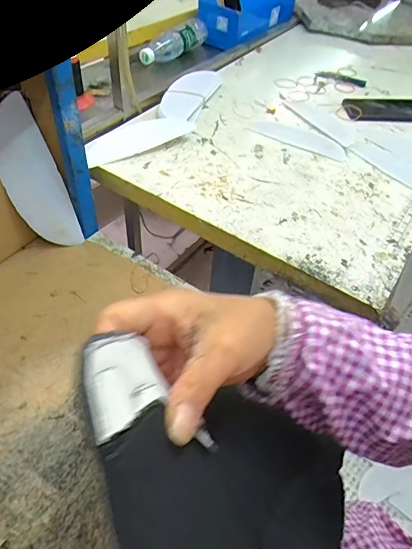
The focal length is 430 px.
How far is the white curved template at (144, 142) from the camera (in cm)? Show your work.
Edge pixels: (86, 159), (194, 123)
Real span ~ 20.5 cm
Span in pixels = sqrt((194 - 86)**2 + (159 - 123)**2) = 114 px
Depth = focal length * real span / span in pixels = 430 * 20.5 / 114 = 77.3 cm
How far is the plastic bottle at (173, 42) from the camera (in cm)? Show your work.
Edge pixels: (140, 62), (205, 26)
Real span ~ 18.5 cm
Span in pixels = sqrt((205 - 140)**2 + (62 - 26)**2) = 74 px
Depth = focal length * real span / span in pixels = 430 * 18.5 / 74 = 107.5 cm
